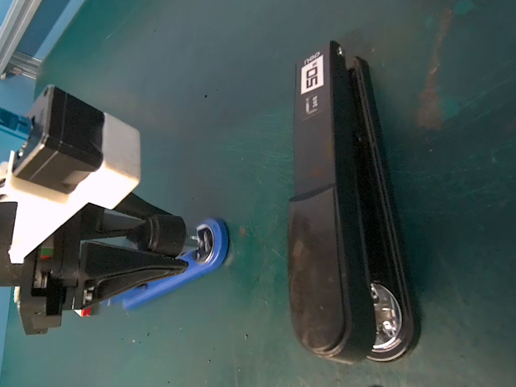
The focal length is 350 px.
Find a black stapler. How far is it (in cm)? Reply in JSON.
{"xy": [343, 226], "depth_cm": 14.3}
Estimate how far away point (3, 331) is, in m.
0.73
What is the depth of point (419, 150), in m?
0.17
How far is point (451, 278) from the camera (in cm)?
15.3
